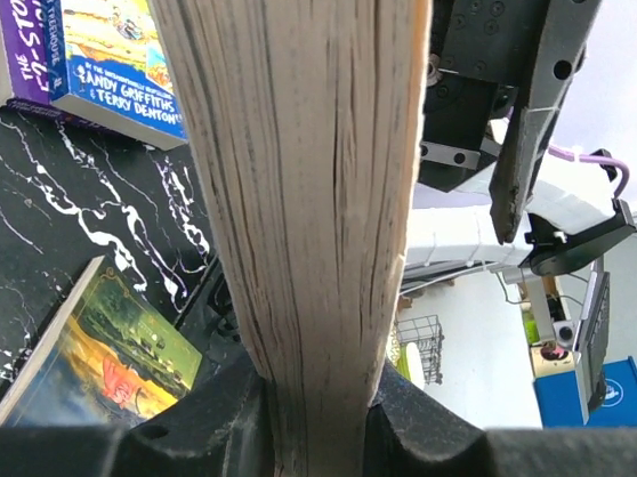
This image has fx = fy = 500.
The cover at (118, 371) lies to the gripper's left.
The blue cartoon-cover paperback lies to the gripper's left.
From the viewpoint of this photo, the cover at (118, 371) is fifteen inches away.
